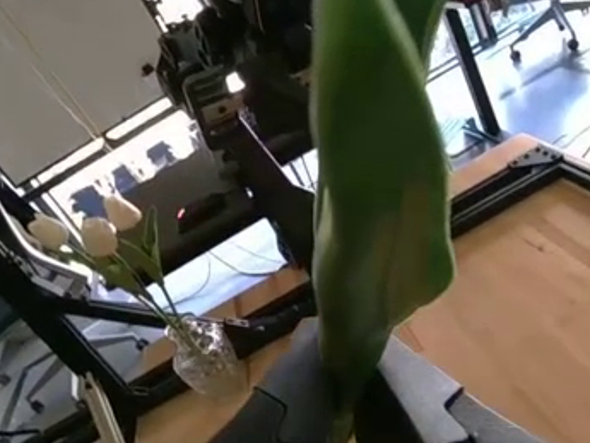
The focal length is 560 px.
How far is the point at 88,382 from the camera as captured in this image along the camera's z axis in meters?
0.774

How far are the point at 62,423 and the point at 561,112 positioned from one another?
2652 millimetres

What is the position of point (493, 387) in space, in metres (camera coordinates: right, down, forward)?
(0.204, 0.171, 0.560)

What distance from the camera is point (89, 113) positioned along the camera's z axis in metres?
3.114

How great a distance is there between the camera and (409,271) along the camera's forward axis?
8.1cm

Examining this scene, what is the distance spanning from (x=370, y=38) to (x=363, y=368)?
1.86 inches

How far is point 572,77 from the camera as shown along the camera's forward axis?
9.782ft

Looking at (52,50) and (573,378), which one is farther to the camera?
(52,50)

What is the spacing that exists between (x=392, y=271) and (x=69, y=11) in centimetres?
328.5

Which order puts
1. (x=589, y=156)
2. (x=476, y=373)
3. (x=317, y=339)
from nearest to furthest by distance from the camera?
(x=317, y=339) → (x=476, y=373) → (x=589, y=156)

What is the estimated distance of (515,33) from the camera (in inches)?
136.63

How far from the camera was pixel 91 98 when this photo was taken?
3085mm

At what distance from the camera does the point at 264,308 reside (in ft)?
2.829

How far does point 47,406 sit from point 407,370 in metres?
3.097

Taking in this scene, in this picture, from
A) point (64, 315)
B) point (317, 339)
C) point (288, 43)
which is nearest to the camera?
point (317, 339)

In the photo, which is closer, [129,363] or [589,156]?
[129,363]

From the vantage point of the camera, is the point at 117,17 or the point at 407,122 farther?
the point at 117,17

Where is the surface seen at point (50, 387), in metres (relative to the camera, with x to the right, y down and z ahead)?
(-1.294, 0.879, 2.901)

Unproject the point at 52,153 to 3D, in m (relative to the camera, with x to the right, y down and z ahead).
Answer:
(-1.355, -0.379, 3.129)

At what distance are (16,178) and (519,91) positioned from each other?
2.879 meters

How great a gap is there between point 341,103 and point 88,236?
0.549m

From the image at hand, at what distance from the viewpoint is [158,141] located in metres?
3.296

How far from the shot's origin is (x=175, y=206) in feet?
4.196
